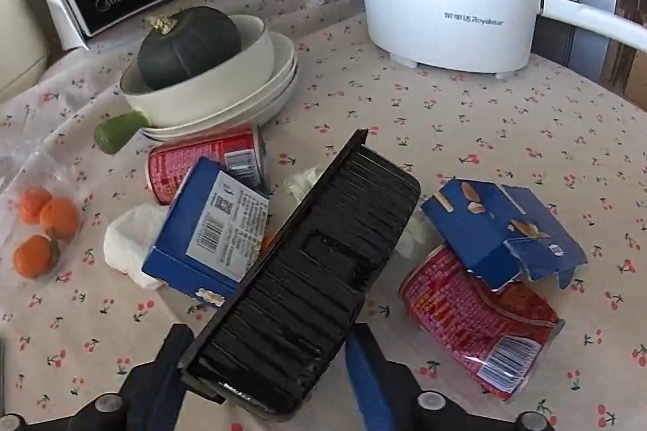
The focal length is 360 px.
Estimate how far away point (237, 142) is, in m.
0.24
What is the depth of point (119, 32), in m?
0.33
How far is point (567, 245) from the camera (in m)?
0.16
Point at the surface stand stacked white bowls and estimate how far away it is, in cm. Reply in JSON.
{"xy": [224, 90], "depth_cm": 27.0}
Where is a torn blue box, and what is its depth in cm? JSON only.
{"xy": [501, 229], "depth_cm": 14.8}
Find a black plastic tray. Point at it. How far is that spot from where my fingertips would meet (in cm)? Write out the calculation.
Where the fingertips would meet: pixel (272, 334), depth ≈ 13.1 cm
Black plastic tray: pixel (312, 279), depth ≈ 10.8 cm
Ahead = object depth − fingertip depth = 10.8 − 13.1 = -2.3 cm
Right of the fingertips ≈ 1.2 cm
Down from the fingertips ≈ -2.3 cm
Straight-line distance = √(ahead² + right² + down²) = √((-2.3)² + 1.2² + (-2.3)²) = 3.5 cm
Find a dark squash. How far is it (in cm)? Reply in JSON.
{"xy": [189, 46], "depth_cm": 26.8}
